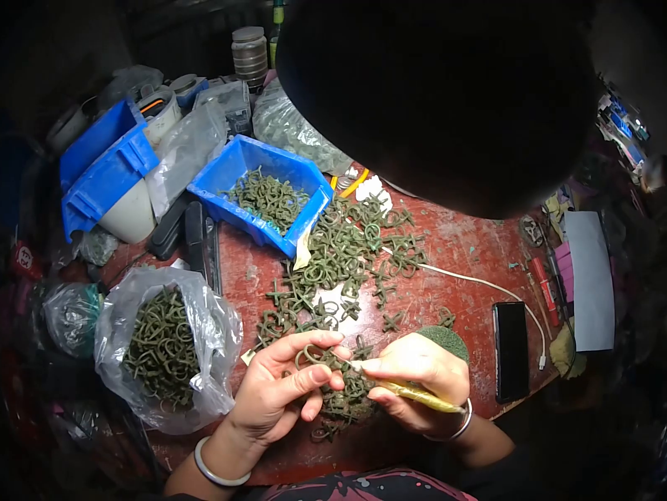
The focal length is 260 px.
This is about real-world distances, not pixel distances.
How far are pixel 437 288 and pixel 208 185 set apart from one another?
1.229 ft

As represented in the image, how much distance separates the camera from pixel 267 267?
13.95 inches

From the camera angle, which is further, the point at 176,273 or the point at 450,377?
the point at 176,273

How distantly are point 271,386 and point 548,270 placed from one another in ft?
1.740

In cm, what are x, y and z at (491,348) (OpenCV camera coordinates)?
(24.8, 15.1, 32.6)

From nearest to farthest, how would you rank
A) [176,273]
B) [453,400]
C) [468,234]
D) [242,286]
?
1. [453,400]
2. [176,273]
3. [242,286]
4. [468,234]

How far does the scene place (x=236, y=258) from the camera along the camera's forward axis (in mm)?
357

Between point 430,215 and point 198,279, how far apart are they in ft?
1.196

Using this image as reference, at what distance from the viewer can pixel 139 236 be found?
0.345m

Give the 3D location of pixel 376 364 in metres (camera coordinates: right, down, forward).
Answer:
(0.031, 0.083, 0.173)

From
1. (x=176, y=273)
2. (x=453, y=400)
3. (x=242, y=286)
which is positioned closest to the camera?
(x=453, y=400)

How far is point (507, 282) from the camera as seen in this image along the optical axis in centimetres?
37.3

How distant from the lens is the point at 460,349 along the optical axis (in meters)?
0.303

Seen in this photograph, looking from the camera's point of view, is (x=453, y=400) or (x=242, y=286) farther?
(x=242, y=286)

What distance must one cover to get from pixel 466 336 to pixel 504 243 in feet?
0.667

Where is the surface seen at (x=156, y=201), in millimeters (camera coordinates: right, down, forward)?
(-283, -81, 334)

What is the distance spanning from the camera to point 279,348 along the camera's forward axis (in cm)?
21.8

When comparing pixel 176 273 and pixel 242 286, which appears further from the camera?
pixel 242 286

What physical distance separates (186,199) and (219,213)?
2.44 inches

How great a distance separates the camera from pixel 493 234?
41.2cm

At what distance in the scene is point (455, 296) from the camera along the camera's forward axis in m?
0.358

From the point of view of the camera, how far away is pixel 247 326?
318 mm

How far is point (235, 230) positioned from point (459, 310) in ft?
1.190
